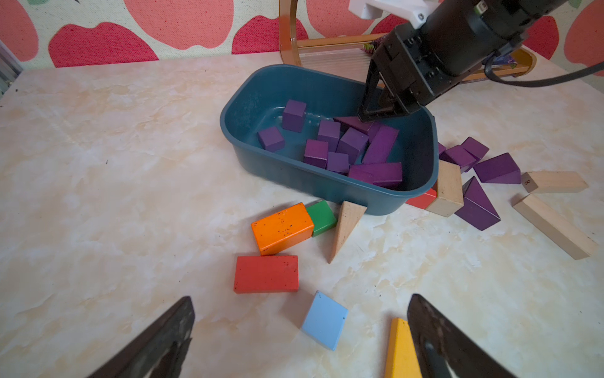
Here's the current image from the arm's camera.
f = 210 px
(1) Estimate the distance from the camera to the storage bin seen at x=310, y=185. Answer in a sentence.
Solution: As far as I can tell, the storage bin seen at x=310, y=185 is 23.8 cm from the camera.
(2) i need the depth for the bare wooden wedge seen at x=345, y=226
Answer in a sentence.
Solution: The camera is separated from the bare wooden wedge seen at x=345, y=226 by 21.5 cm.
(3) Camera distance of the yellow block seen at x=400, y=350? Answer in a sentence.
Solution: The yellow block seen at x=400, y=350 sits 17.3 cm from the camera.
(4) How far does the flat light-blue block seen at x=325, y=320 lie from the point of view of this shot? Answer in a sentence.
Solution: Along the camera's viewing axis, the flat light-blue block seen at x=325, y=320 is 17.0 cm out.
(5) Along the viewing direction, how far away is the pale marbled table seen at x=114, y=196? Answer in a sentence.
Solution: The camera sees the pale marbled table seen at x=114, y=196 at a depth of 25.1 cm.
(6) Which of these two is further from the camera: the spot at x=122, y=337, the spot at x=357, y=132? Answer in a sentence.
Solution: Checking the spot at x=122, y=337 against the spot at x=357, y=132, the farther from the camera turns out to be the spot at x=357, y=132.
